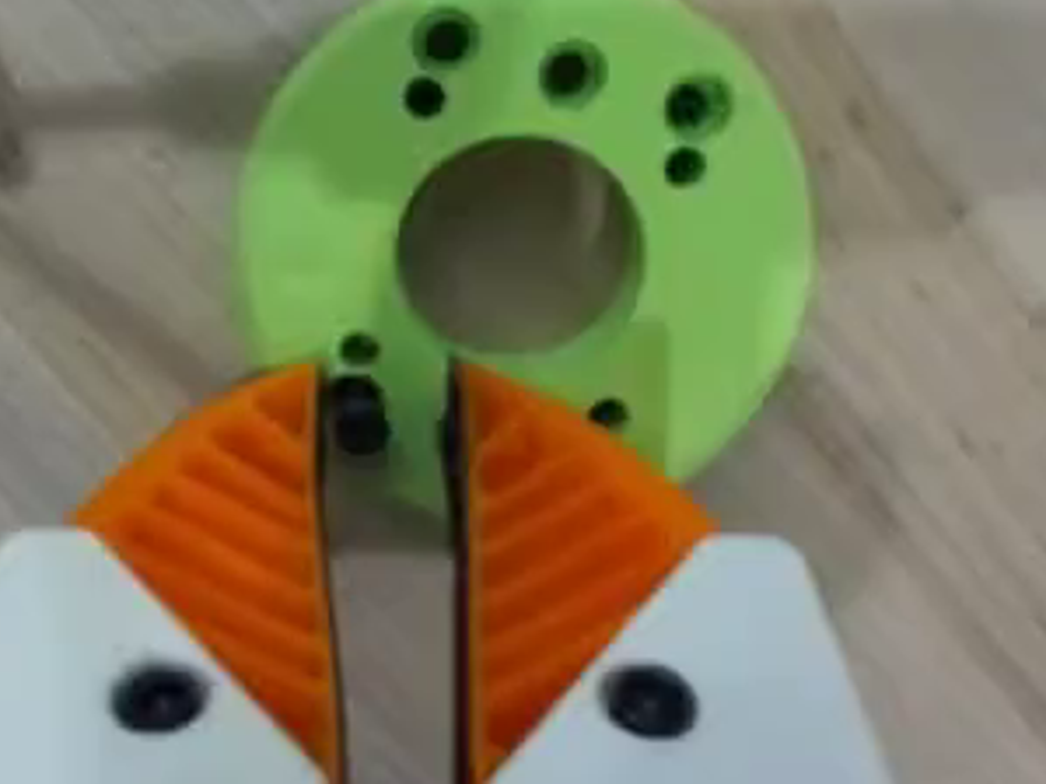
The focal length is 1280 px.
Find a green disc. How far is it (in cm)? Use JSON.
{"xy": [439, 75], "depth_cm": 18.6}
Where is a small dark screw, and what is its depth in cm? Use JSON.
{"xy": [648, 694], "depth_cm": 14.5}
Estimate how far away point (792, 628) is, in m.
0.149
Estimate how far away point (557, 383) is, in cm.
19.7
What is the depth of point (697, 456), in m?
0.200
